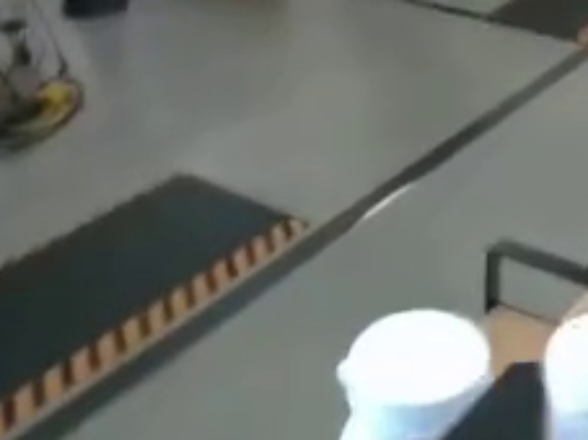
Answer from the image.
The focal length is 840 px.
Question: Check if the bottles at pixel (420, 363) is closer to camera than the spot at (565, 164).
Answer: Yes.

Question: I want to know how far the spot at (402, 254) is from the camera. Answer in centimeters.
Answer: About 206 cm.

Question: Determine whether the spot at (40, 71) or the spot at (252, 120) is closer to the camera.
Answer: The spot at (252, 120).

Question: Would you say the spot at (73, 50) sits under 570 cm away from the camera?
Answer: Yes.

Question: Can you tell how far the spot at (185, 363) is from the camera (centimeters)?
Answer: About 185 cm.

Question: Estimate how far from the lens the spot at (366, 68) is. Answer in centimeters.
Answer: About 299 cm.

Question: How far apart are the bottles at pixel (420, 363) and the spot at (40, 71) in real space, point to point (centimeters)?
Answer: About 314 cm.

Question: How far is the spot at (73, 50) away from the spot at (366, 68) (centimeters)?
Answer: About 110 cm.

